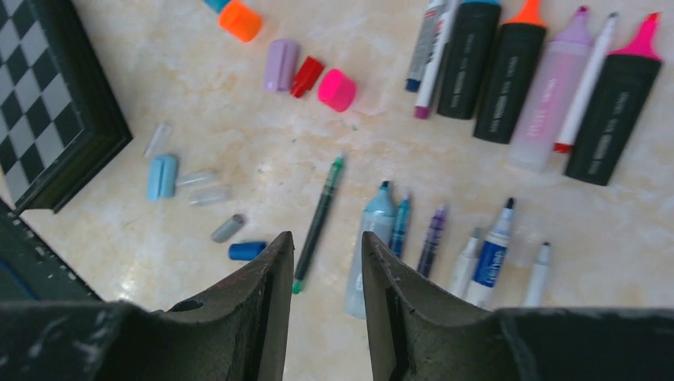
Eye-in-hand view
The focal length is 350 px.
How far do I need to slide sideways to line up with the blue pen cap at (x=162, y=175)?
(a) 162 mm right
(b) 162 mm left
b
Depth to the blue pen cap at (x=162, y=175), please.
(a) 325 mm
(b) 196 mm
a
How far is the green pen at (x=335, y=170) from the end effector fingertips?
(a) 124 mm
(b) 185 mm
a
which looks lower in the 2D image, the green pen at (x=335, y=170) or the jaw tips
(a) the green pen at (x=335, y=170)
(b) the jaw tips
b
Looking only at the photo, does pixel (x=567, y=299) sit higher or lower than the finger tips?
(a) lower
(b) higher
a
